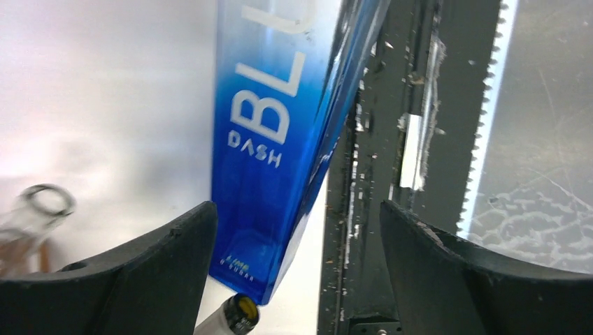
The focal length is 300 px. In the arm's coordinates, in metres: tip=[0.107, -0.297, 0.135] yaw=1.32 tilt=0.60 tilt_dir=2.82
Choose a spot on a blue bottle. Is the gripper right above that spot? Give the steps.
Blue bottle: at (293, 48)
Going straight down, the gripper lands at: (296, 199)
Error right in the image ≈ -0.003 m
Error up in the image ≈ 0.071 m
Image right, in the arm's axes = (cos(yaw), sin(yaw)) = (cos(1.32), sin(1.32)) = (0.248, 0.969)
Image up, in the arm's axes = (-sin(yaw), cos(yaw)) = (-0.969, 0.248)
Move = error right × image right + error up × image up = -0.003 × (0.248, 0.969) + 0.071 × (-0.969, 0.248) = (-0.070, 0.015) m
Goal = tip + move = (0.107, -0.297) + (-0.070, 0.015) = (0.037, -0.282) m
Length of the move = √((-0.070)² + 0.015²) = 0.072 m
Lined up (within 0.02 m)? 0.072 ≥ 0.02, so no
